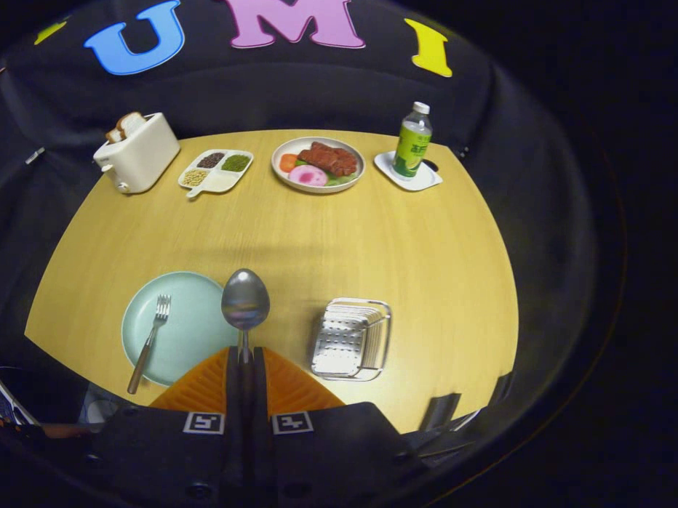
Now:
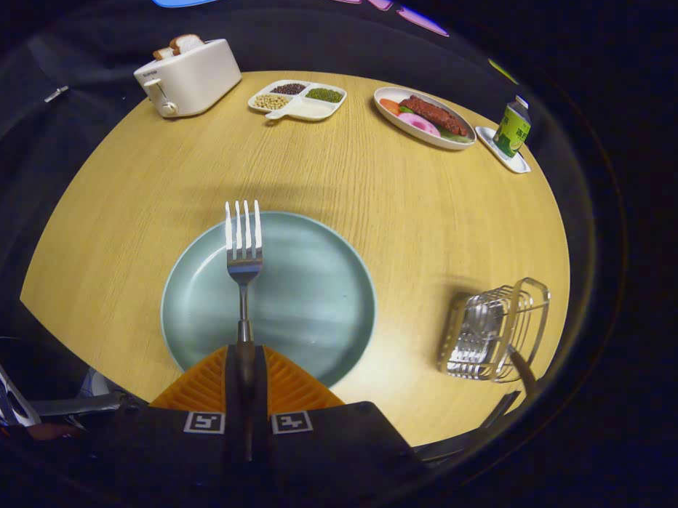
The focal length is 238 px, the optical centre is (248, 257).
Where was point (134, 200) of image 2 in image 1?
[105, 263]
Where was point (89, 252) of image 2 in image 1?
[77, 300]
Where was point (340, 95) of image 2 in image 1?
[248, 160]
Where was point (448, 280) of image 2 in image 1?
[311, 304]
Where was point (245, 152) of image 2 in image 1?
[174, 225]
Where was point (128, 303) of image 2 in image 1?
[105, 333]
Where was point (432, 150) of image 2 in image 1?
[315, 198]
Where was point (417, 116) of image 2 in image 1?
[309, 167]
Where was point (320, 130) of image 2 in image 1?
[226, 200]
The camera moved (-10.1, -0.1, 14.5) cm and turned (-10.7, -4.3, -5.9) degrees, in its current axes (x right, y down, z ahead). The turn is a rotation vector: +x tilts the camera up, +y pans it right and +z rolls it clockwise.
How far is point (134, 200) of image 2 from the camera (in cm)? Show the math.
In image 1: (105, 263)
Lens distortion: too large to triangulate
Estimated depth ≈ 32.8 cm
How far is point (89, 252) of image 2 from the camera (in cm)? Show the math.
In image 1: (77, 300)
Lens distortion: too large to triangulate
Estimated depth ≈ 31.2 cm
